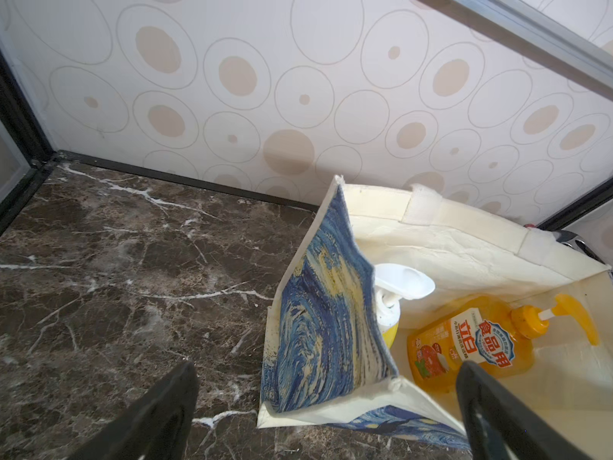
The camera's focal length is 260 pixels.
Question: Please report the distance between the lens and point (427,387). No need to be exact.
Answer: 17 inches

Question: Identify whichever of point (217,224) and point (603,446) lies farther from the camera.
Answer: Point (217,224)

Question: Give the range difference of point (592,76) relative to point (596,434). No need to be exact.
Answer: 5 inches

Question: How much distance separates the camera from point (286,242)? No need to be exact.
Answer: 21 inches

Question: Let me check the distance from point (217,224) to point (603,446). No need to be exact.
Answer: 23 inches

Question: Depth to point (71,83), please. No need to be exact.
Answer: 17 inches

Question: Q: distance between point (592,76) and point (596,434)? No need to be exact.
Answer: 19 inches

